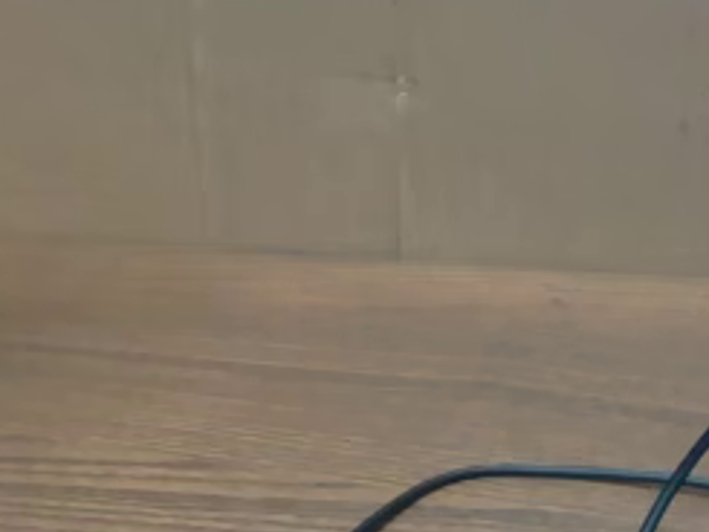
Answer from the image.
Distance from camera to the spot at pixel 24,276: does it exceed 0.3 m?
yes

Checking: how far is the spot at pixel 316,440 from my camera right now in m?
0.457

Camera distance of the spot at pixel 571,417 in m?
0.465

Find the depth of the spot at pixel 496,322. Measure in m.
0.560

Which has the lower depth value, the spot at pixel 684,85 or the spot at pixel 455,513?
spot at pixel 455,513

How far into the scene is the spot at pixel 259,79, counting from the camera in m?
0.639

